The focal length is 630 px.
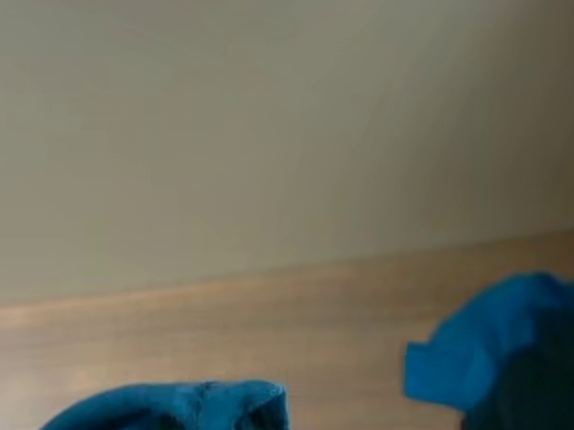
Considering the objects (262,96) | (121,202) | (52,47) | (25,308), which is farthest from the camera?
(25,308)

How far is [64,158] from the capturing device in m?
0.776

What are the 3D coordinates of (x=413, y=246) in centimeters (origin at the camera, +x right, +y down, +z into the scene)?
(18.5, 4.6, 95.2)

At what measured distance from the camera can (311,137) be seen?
0.806m

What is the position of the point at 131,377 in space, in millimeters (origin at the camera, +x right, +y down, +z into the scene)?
(-205, 213, 809)

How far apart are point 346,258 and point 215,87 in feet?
1.139

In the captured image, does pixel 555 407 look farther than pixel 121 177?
No

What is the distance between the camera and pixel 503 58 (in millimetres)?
771

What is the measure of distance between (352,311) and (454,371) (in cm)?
15.9

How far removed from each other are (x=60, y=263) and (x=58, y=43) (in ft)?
1.142

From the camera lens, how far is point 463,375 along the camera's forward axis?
762 mm

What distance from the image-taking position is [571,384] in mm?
722

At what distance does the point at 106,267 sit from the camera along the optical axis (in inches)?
35.58

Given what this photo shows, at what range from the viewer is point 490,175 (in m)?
0.884

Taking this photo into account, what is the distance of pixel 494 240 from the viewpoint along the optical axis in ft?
3.143

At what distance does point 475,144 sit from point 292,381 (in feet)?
1.275

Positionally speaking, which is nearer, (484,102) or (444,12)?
(444,12)

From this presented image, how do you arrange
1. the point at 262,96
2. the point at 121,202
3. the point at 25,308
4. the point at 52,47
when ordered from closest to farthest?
the point at 52,47 < the point at 262,96 < the point at 121,202 < the point at 25,308

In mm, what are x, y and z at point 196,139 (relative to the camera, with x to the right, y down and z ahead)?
(-116, -97, 785)

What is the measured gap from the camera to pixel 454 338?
31.59 inches

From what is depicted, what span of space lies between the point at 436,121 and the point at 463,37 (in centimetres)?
11.5

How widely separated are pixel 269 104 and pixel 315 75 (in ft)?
0.216

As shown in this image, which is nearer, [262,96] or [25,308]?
[262,96]
